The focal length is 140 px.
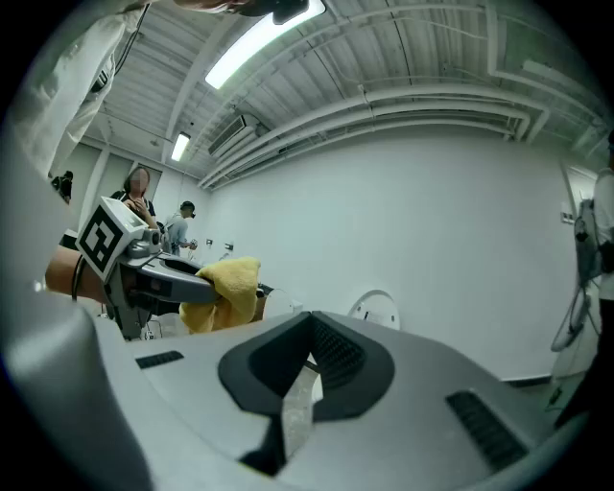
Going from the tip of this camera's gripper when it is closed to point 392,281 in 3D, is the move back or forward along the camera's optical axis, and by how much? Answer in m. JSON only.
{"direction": "forward", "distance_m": 0.896}

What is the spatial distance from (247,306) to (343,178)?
4.824 ft

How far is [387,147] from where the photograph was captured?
3.811ft

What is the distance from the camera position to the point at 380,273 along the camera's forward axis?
3.492 ft

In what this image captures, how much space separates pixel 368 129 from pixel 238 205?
2373 millimetres

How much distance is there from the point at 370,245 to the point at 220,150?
2664mm

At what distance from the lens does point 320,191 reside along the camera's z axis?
1.511 meters

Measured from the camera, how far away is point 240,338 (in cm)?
6.5

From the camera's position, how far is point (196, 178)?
3.214 metres

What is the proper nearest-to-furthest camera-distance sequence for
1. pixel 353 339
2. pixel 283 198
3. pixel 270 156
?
pixel 353 339, pixel 283 198, pixel 270 156

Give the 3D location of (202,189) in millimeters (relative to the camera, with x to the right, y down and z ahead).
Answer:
(-3009, -1495, 3377)

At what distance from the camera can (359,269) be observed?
1164 mm

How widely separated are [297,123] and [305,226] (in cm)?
111.0

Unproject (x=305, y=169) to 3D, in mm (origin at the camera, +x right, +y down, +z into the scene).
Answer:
(-65, -915, 1690)

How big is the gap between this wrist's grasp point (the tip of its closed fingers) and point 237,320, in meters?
0.120

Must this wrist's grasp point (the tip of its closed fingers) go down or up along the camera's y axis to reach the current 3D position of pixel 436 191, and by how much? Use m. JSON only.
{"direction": "up", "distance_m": 0.460}

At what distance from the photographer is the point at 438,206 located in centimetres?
87.8

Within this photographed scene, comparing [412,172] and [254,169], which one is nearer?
[412,172]

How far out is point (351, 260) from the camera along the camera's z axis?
47.84 inches

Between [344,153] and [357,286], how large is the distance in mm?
1355

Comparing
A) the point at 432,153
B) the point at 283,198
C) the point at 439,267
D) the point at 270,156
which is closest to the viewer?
the point at 439,267

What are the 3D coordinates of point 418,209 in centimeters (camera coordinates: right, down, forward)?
(84.1, -26.0, 96.6)

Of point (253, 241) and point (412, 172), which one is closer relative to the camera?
point (412, 172)

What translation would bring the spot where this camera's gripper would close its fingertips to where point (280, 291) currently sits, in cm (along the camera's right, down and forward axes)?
(-27.6, 40.0, 120.3)

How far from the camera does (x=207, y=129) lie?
1.653m

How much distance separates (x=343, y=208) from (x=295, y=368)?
135.1cm

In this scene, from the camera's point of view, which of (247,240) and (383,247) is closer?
(383,247)
